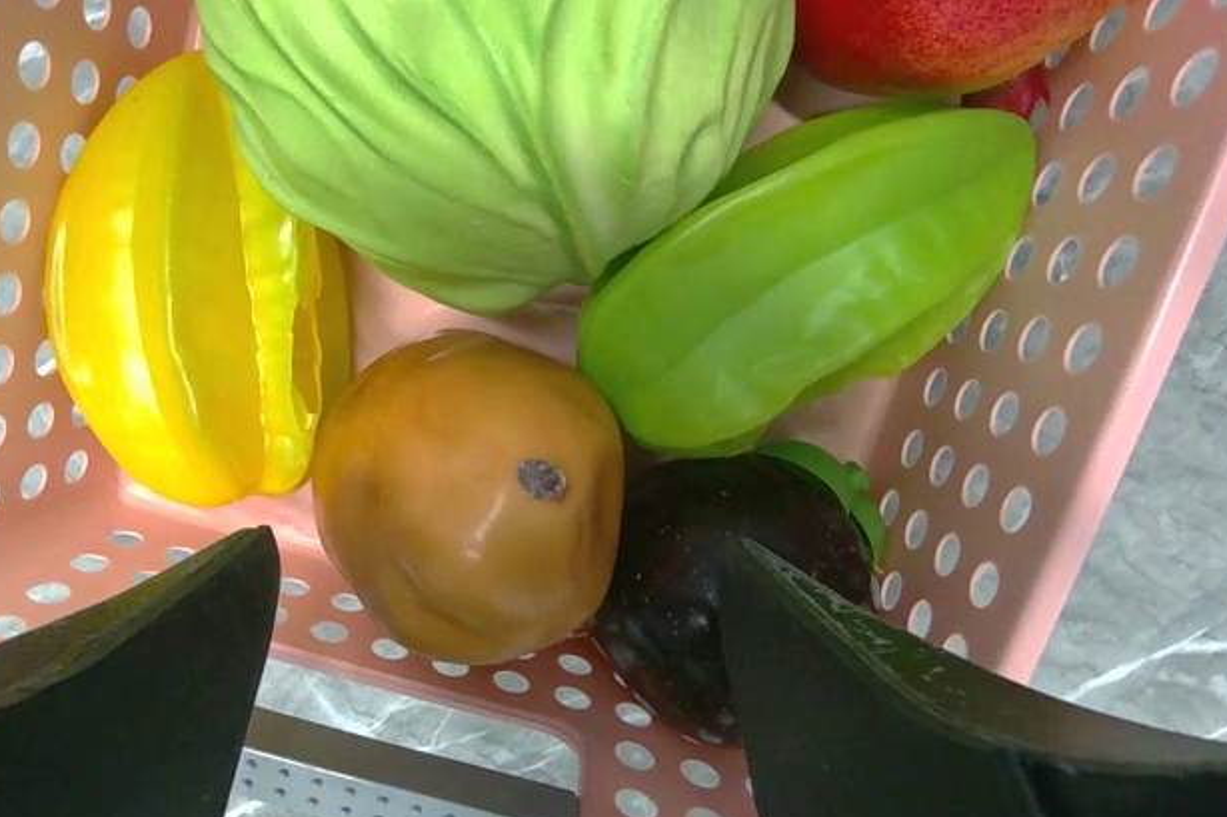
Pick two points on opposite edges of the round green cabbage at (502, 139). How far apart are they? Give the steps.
Real span ~ 8.4 cm
Edges: (240, 139), (746, 139)
Span in the image = 746 - 240 = 506 px
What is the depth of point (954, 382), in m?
0.18
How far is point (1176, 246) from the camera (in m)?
0.13
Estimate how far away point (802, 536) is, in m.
0.17
